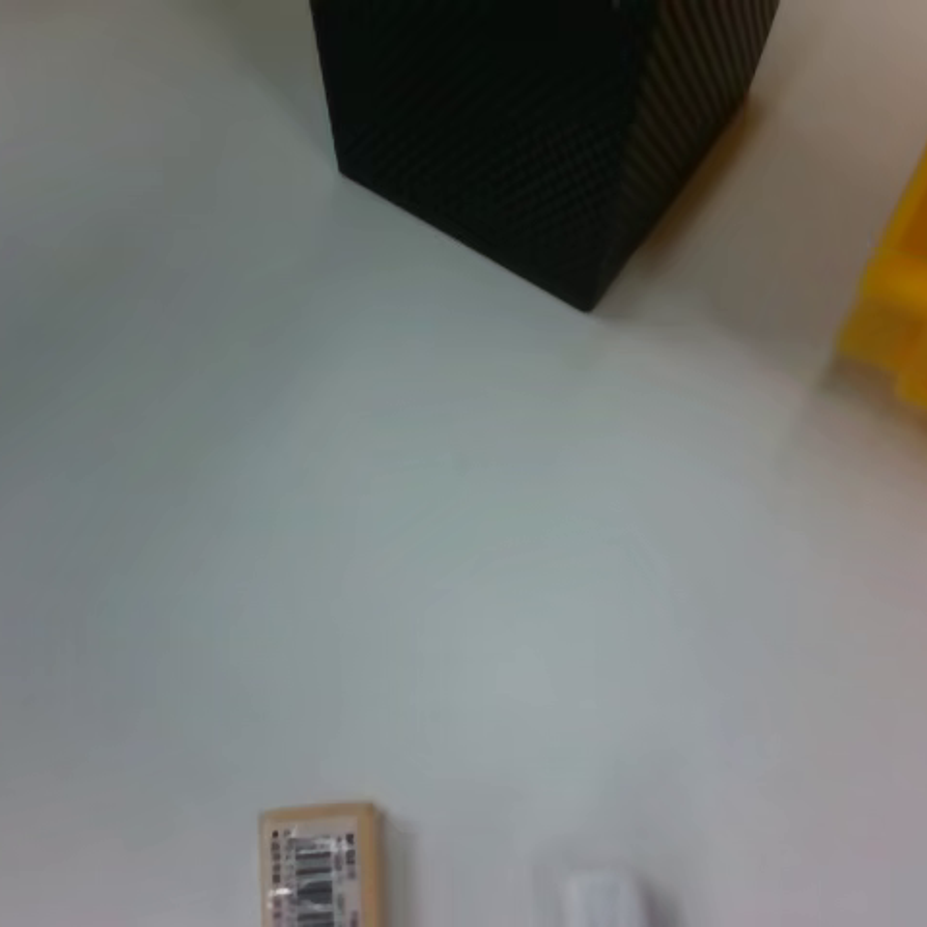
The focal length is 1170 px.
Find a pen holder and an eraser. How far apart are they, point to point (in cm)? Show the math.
Pen holder: pixel (547, 116), depth ≈ 21.1 cm
Eraser: pixel (319, 871), depth ≈ 21.5 cm
Gap in the image plane ≈ 14.3 cm
Depth gap = 21.5 - 21.1 = 0.4 cm
Distance = √(gap in the image plane² + depth gap²) = √(14.3² + 0.4²) = 14.3 cm
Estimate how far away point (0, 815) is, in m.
0.235
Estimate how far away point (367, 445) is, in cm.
25.6
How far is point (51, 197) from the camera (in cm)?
28.4
